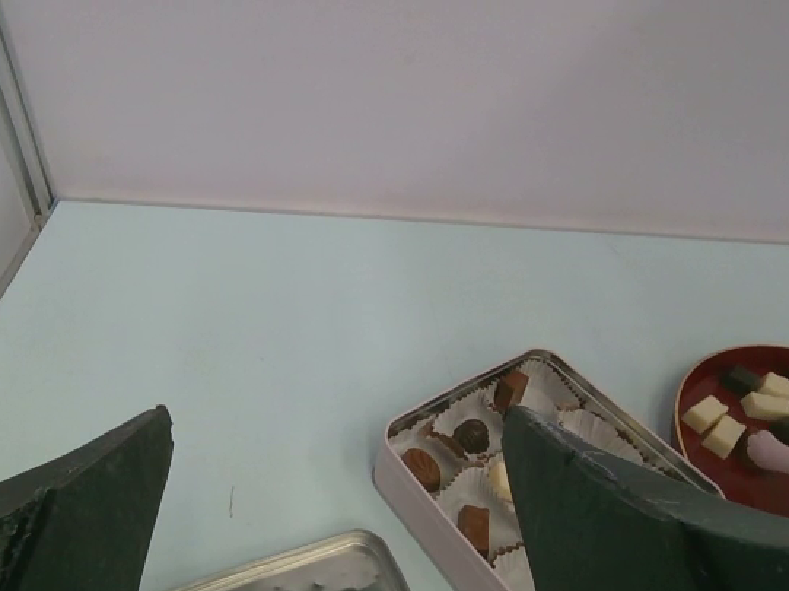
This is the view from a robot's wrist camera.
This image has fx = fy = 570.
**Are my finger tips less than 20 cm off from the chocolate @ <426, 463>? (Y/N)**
N.

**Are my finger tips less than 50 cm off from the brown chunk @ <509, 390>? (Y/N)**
Y.

